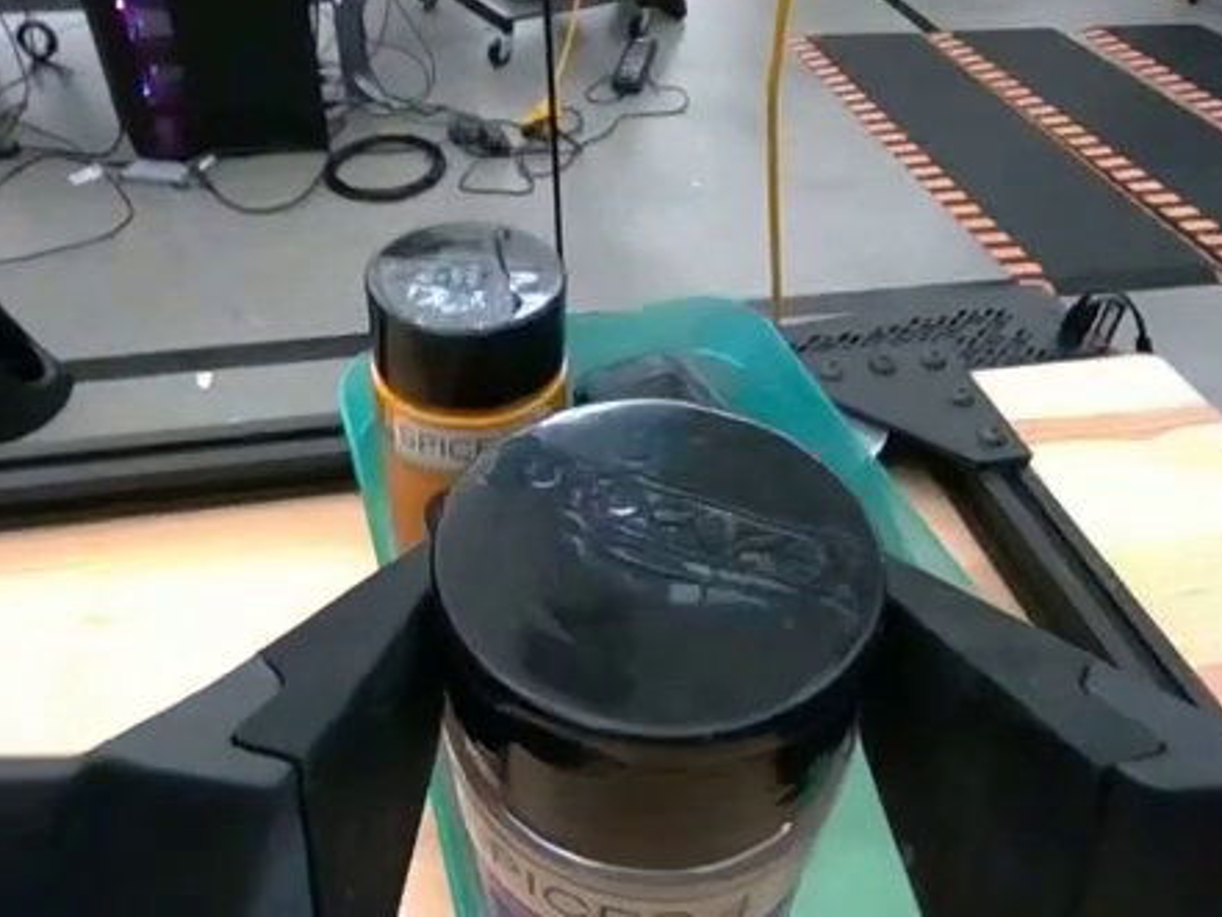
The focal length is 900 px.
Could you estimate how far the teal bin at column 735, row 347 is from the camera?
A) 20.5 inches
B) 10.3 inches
B
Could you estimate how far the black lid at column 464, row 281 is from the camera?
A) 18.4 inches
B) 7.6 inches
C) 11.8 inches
B
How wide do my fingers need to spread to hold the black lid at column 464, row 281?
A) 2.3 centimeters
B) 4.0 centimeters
B
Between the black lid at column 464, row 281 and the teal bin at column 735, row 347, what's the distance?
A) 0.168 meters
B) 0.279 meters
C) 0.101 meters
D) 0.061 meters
C
